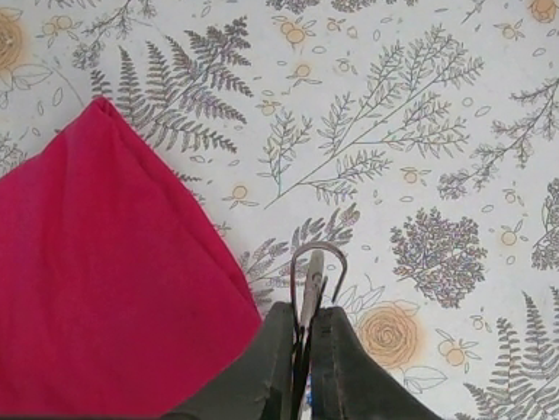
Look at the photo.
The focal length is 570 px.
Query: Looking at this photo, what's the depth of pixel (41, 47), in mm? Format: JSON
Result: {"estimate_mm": 378}
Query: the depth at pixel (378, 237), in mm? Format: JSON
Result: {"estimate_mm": 347}
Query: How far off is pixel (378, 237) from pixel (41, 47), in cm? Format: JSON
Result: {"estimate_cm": 24.7}
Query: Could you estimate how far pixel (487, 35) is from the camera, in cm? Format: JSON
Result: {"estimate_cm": 36.6}
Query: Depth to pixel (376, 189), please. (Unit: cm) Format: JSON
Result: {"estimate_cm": 35.2}
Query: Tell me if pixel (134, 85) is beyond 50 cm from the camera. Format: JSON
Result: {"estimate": false}
